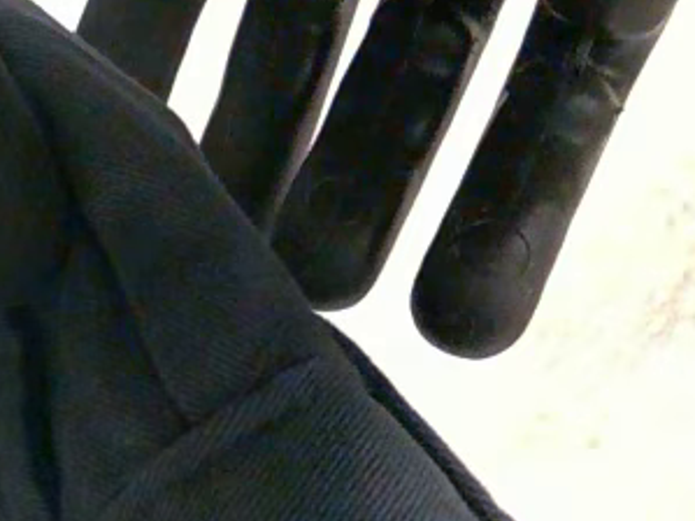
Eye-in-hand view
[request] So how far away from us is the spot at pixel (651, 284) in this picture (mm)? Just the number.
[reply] 688
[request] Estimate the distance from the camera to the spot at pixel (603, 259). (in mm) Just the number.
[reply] 705
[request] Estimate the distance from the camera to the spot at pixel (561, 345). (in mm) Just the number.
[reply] 705
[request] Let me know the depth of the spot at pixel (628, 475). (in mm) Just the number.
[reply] 667
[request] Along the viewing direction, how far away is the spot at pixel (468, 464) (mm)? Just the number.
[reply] 715
